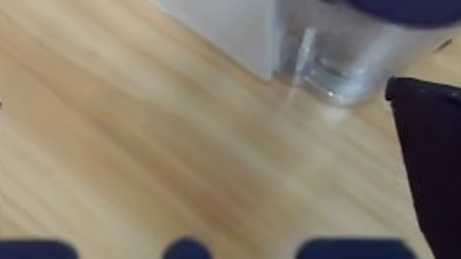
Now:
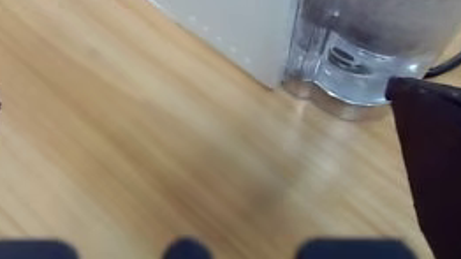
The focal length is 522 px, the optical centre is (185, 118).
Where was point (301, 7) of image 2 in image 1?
[282, 39]
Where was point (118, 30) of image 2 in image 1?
[112, 27]
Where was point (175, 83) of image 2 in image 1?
[172, 79]
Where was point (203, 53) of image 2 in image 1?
[196, 45]
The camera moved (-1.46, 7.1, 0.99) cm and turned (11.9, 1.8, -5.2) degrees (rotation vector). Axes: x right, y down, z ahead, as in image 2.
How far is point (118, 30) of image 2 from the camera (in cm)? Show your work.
Match in image 1: (112, 27)
Lens distortion: small
Without the rotation = (112, 27) rotated by (-11.9, -1.8, 5.2) degrees = (100, 129)
Parallax in y = 129 - 30 = 99 px
Pixels from centre = 129 - 118 = 11 px
Depth = (focal length * move down - pixels from centre * move ahead) / parallax = (522 * 7.1 - 11 * 0.99) / 99 = (3706.2 - 10.89) / 99 = 3695.31 / 99 = 37.3 cm
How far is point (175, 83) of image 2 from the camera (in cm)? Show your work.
Match in image 1: (172, 79)
Lens distortion: small
Without the rotation = (172, 79) rotated by (-11.9, -1.8, 5.2) degrees = (154, 186)
Parallax in y = 186 - 83 = 103 px
Pixels from centre = 186 - 118 = 68 px
Depth = (focal length * move down - pixels from centre * move ahead) / parallax = (522 * 7.1 - 68 * 0.99) / 103 = (3706.2 - 67.32) / 103 = 3638.88 / 103 = 35.3 cm
